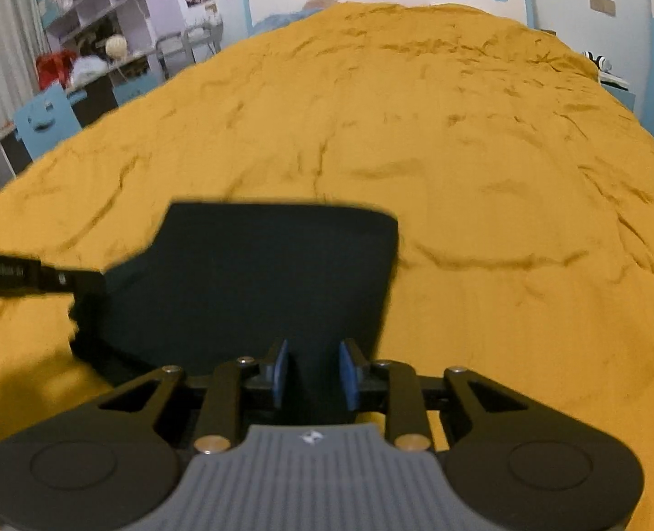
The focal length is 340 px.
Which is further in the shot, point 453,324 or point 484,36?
point 484,36

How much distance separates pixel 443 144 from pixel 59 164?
2.705ft

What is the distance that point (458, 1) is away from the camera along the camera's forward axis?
126.9 cm

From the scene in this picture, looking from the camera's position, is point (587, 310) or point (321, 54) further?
point (321, 54)

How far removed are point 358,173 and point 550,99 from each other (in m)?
0.535

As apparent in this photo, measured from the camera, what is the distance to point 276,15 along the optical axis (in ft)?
4.260

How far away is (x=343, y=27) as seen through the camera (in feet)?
3.729

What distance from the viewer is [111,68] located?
1523 millimetres

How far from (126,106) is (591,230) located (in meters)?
1.092

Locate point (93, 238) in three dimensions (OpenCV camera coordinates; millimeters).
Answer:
(-307, -36, 371)

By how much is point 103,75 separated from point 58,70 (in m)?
0.573

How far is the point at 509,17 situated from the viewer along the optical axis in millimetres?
1220

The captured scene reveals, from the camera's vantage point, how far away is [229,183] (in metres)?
0.407

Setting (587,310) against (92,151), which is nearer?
(587,310)

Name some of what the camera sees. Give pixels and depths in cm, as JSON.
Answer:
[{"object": "bedspread", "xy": [454, 141], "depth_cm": 40.8}]

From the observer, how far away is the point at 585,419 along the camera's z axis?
0.420ft

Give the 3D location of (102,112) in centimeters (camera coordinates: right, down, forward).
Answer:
(-154.2, -107.0, 179.4)

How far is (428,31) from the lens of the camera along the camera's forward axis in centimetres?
101.1
